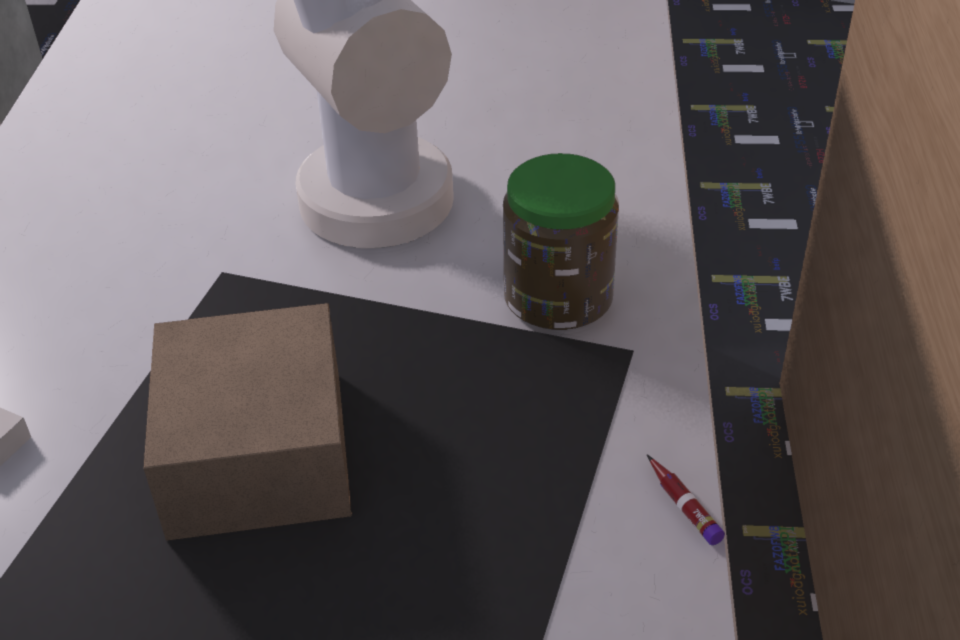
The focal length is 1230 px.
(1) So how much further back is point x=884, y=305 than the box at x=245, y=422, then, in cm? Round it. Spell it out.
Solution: fifty-two centimetres
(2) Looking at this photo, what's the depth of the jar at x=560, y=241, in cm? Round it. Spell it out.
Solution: ninety-two centimetres
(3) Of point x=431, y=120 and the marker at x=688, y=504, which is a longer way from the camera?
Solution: point x=431, y=120
